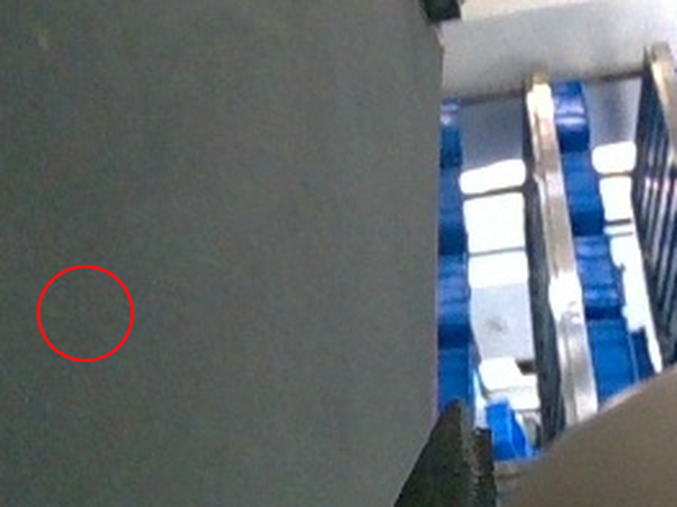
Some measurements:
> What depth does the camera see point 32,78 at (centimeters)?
It's 32.0 centimetres away.
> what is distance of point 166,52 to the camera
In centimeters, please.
Roughly 43.8 centimetres.
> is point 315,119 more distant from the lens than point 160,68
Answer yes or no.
Yes
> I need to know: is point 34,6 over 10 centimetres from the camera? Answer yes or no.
Yes
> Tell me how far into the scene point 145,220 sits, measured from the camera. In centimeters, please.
I'd say 39.8 centimetres.
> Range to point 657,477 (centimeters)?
7.6 centimetres from the camera.
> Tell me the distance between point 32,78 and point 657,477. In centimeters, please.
~27.9 centimetres
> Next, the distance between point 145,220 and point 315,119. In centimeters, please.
About 31.1 centimetres apart.
